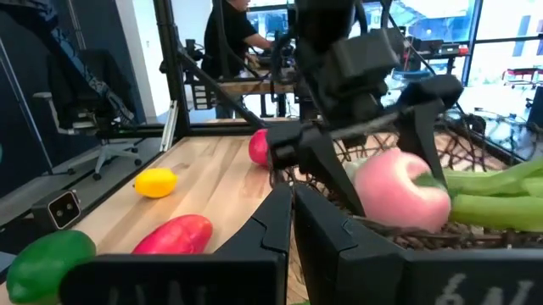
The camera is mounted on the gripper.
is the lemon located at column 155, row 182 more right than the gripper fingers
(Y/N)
N
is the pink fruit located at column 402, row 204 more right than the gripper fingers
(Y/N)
Y
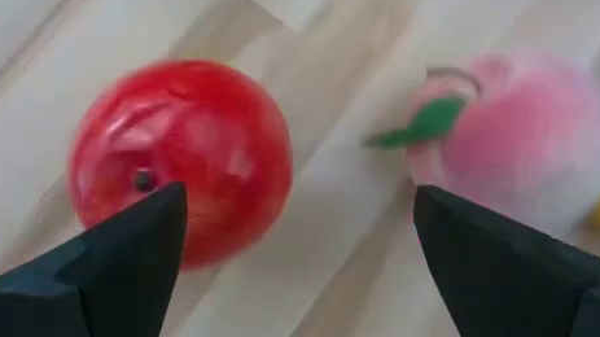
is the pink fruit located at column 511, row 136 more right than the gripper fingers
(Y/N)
Y
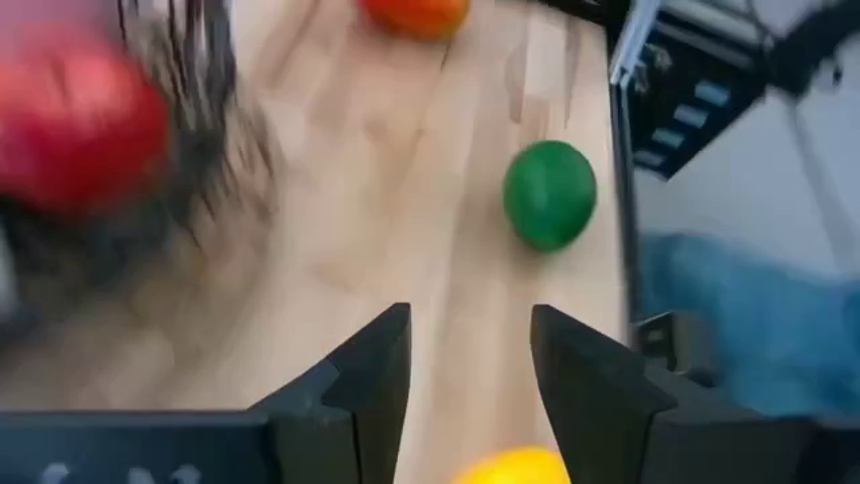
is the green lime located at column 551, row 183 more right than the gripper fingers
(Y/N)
Y
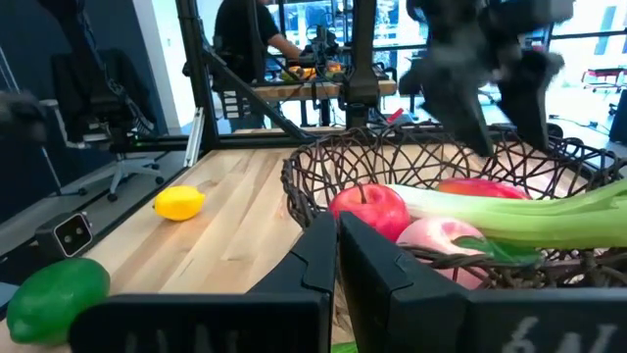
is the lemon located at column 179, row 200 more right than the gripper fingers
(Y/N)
N
